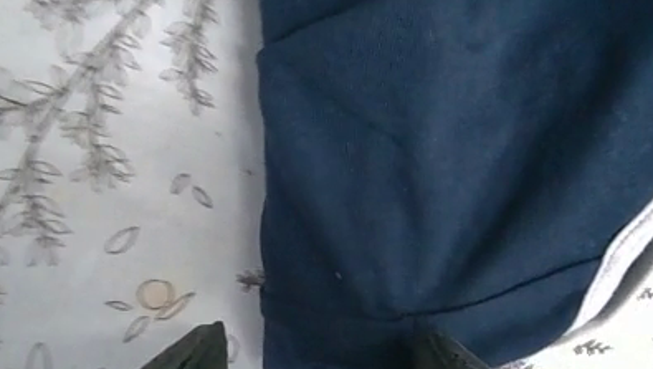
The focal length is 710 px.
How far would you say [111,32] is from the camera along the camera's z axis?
0.14m

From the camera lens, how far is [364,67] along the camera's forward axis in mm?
139

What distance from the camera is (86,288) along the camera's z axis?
0.507 ft

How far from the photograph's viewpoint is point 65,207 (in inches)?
5.89

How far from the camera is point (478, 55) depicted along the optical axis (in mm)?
143

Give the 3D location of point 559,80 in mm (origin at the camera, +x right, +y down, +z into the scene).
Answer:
(47, -21, 147)

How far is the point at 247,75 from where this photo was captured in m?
0.15

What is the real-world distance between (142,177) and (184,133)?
0.042 ft

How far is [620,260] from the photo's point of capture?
158mm

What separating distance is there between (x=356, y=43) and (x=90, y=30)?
0.171ft

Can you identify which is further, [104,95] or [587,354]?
[587,354]

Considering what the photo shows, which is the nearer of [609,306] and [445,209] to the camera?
[445,209]

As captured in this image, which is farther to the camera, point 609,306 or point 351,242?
point 609,306

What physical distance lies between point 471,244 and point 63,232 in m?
0.09

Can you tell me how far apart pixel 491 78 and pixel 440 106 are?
0.041 ft

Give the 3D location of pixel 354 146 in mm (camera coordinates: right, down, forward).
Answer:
(6, -7, 142)

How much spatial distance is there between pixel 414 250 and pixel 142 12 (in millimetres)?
72

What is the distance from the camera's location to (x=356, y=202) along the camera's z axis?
0.14 meters

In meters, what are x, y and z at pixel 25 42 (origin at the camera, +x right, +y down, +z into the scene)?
(-0.058, -0.027, 0.141)

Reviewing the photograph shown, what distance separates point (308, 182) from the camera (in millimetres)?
141
